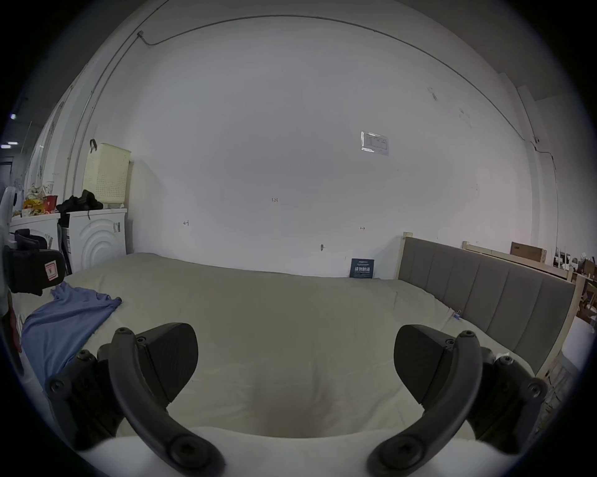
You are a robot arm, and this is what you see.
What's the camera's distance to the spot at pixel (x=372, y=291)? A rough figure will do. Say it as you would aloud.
Eighty-seven centimetres.
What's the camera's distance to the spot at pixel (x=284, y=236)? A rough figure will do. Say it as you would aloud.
One hundred fifteen centimetres.
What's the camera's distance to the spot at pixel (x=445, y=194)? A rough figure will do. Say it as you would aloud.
One hundred fifteen centimetres.
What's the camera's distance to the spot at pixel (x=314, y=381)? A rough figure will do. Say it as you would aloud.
Thirty-two centimetres.
